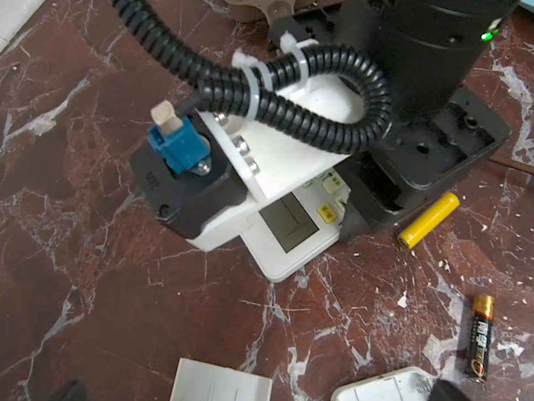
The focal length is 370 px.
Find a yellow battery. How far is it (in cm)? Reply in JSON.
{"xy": [417, 227], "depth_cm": 22.8}
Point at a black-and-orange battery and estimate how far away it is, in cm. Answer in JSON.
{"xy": [476, 370], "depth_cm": 19.3}
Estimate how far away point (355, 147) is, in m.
0.12
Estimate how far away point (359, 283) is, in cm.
23.0
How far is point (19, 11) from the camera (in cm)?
40.3
